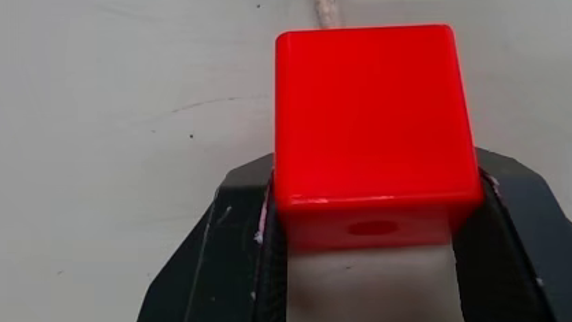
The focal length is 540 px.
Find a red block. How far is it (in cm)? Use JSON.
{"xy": [375, 165], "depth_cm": 7.4}
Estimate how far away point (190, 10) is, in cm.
11.6
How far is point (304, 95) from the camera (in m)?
0.079
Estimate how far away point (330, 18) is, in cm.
11.0
